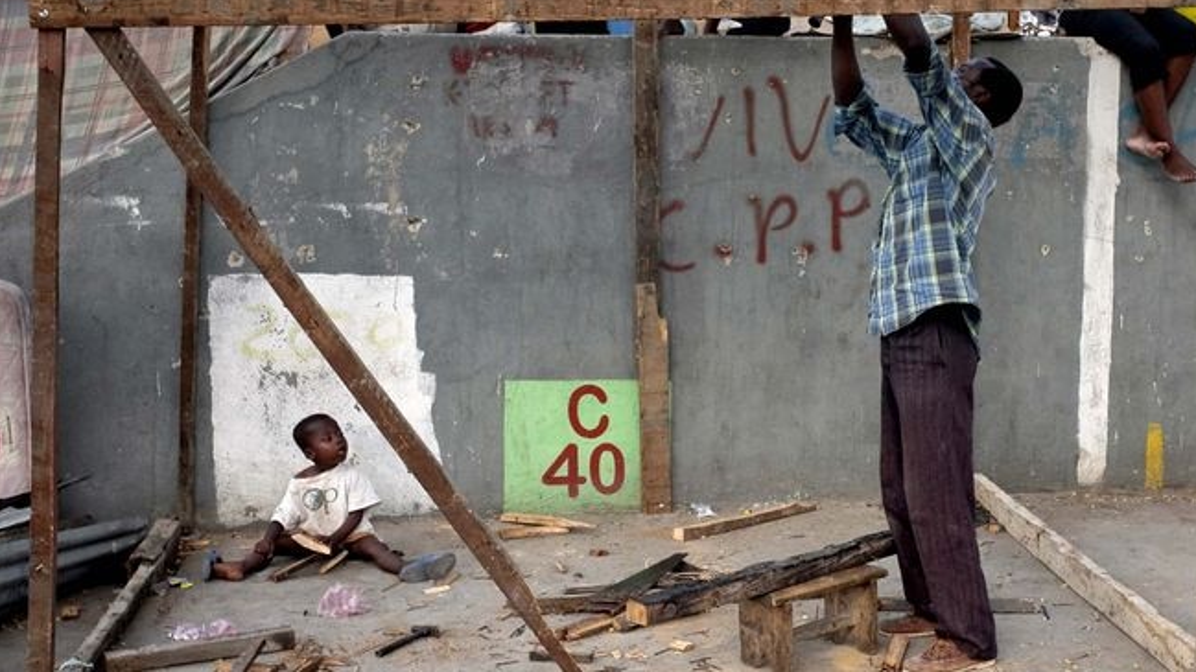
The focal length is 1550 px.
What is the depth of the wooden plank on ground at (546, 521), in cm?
637.5
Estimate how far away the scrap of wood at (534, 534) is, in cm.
628.5
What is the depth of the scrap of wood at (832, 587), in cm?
478.1
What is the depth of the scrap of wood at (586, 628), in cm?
506.6
